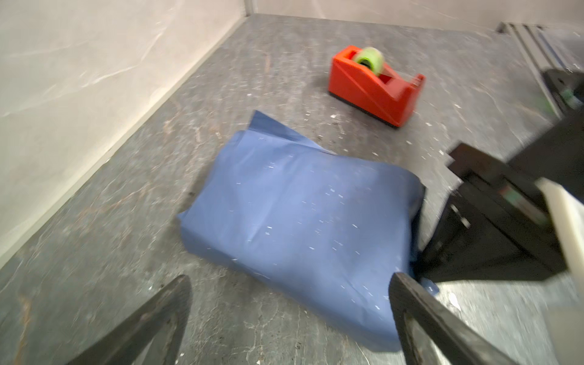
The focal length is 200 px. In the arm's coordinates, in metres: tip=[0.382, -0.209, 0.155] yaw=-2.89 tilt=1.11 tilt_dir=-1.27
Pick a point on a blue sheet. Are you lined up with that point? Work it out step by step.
Blue sheet: at (301, 216)
Where the gripper would land if lowered vertically: (304, 316)
Offset right in the image ≈ 0.004 m
Offset up in the image ≈ 0.066 m
Image right, in the arm's axes = (cos(yaw), sin(yaw)) = (cos(-2.89), sin(-2.89)) = (-0.969, -0.249)
Image up, in the arm's axes = (-sin(yaw), cos(yaw)) = (0.249, -0.969)
Move = offset right * image right + offset up * image up = 0.004 * (-0.969, -0.249) + 0.066 * (0.249, -0.969) = (0.013, -0.065) m
Goal = tip + move = (0.382, -0.209) + (0.013, -0.065) = (0.395, -0.274) m
Length of the move = sqrt(0.013^2 + (-0.065)^2) = 0.066 m
Lined up (within 0.02 m)? 0.066 >= 0.02, so no
